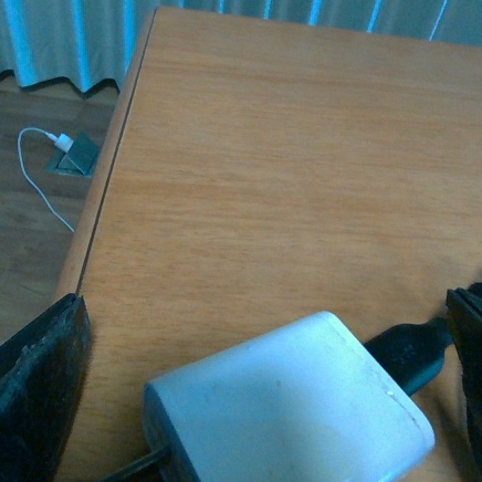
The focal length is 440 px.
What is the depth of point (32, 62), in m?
1.25
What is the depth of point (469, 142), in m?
0.26
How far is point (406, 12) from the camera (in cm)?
115.3
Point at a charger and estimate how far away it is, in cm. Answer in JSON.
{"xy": [286, 409], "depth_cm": 8.9}
